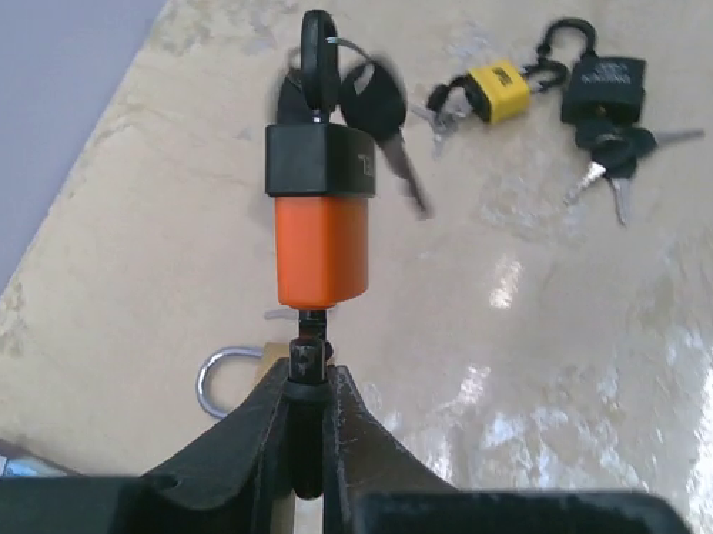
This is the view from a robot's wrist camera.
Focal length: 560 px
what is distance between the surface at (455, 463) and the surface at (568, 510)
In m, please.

0.346 meters

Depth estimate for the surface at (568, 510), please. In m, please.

0.033 meters

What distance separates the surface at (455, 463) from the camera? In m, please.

0.356 meters

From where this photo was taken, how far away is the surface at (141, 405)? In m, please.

0.427 meters

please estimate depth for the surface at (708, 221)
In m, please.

0.383 meters

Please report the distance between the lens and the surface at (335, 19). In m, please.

0.553 meters

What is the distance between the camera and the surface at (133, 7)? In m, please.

0.598 meters

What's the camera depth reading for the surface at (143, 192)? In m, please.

0.518 meters

